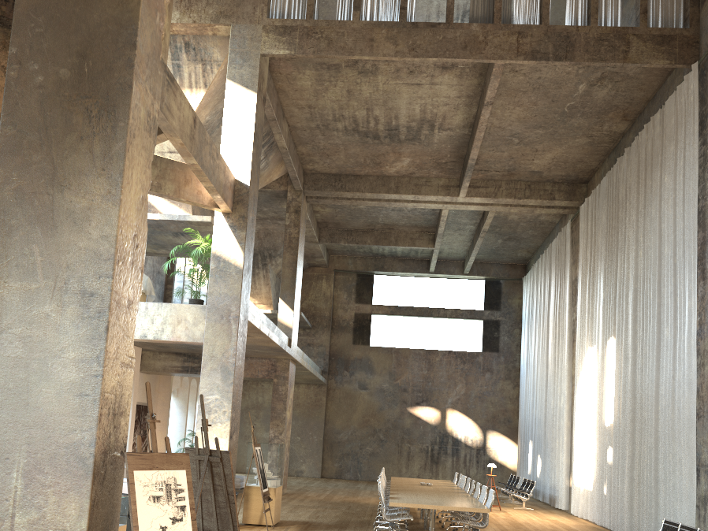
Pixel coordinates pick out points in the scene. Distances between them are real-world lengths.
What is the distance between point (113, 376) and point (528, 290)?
926 inches

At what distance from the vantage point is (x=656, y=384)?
1290 centimetres

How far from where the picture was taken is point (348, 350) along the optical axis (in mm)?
28996

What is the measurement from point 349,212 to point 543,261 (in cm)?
710

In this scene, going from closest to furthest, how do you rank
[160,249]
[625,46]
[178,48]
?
1. [625,46]
2. [178,48]
3. [160,249]

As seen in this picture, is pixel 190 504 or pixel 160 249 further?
pixel 160 249

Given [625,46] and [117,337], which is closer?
[117,337]

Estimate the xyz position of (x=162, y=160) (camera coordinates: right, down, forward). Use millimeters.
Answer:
(-3291, -1784, 12278)

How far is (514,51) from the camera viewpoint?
1337 centimetres

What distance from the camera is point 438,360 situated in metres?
28.7

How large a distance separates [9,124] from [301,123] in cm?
1212

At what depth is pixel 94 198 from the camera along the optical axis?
18.8ft

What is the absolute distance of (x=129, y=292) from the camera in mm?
5873

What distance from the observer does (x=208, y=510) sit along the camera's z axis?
7235 millimetres

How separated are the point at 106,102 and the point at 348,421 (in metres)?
23.7

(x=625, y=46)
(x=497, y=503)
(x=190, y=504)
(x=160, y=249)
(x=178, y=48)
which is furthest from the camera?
(x=497, y=503)

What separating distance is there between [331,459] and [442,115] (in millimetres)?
16210

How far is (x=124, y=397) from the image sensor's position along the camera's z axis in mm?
5759

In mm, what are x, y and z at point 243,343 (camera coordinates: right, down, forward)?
(-2058, 1453, 12785)

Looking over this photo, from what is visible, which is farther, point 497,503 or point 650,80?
point 497,503

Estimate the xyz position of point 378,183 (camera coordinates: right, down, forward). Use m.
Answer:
(0.72, -2.35, 20.65)

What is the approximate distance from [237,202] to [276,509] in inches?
227

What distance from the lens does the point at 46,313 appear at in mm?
5506
